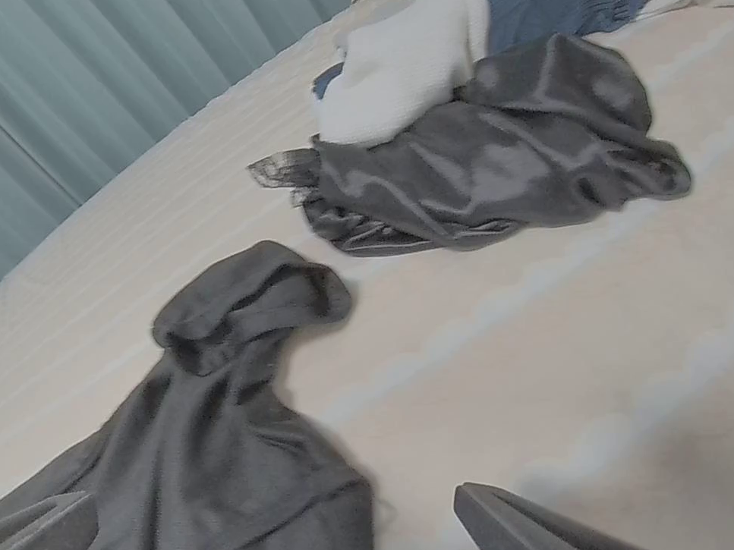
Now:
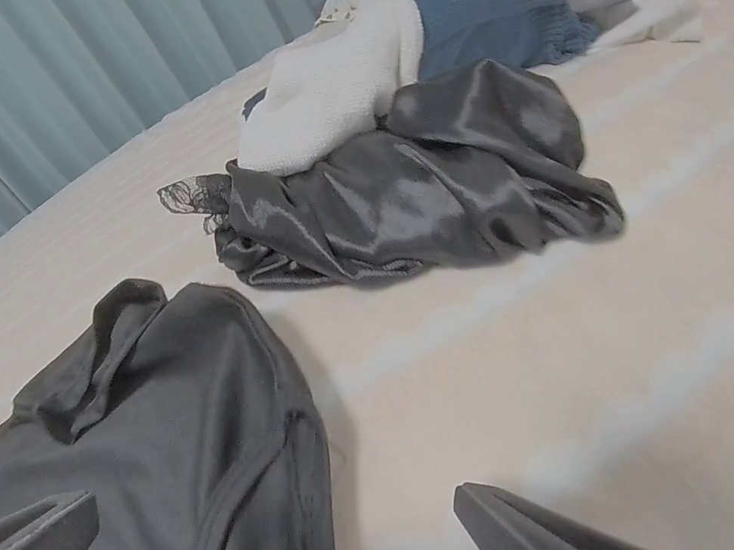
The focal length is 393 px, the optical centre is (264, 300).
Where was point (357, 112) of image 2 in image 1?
[435, 85]
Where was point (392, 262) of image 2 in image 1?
[487, 222]
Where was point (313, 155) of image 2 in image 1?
[396, 126]
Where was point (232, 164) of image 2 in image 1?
[316, 138]
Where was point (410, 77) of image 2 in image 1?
[480, 50]
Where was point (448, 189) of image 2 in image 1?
[536, 152]
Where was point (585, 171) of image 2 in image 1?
[653, 134]
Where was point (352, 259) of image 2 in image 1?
[448, 222]
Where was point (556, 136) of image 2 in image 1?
[626, 103]
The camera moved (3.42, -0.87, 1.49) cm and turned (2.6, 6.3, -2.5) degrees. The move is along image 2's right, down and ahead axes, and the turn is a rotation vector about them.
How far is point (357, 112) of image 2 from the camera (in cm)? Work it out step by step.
In image 1: (435, 85)
Lens distortion: too large to triangulate
Estimated depth: about 22.3 cm
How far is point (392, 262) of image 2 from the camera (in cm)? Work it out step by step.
In image 1: (487, 222)
Lens distortion: too large to triangulate
Estimated depth: about 18.9 cm
